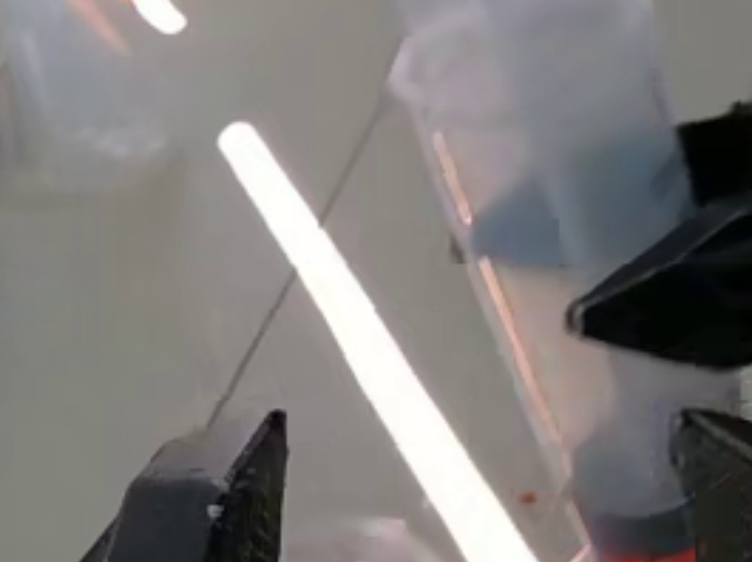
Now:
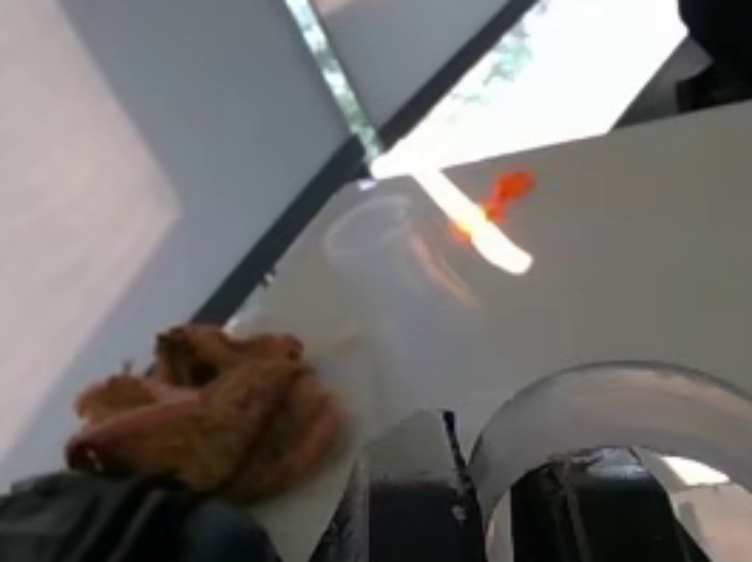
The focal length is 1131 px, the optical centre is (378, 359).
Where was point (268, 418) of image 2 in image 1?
out of view
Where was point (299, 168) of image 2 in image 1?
out of view
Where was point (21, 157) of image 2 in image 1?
out of view
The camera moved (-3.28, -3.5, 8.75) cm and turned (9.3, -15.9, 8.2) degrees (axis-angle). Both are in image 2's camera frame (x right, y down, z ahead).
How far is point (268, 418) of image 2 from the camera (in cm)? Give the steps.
Match in image 1: out of view, so can't triangulate
Depth ≈ 63.8 cm
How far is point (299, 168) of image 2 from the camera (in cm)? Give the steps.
Match in image 1: out of view, so can't triangulate
Depth ≈ 126.2 cm
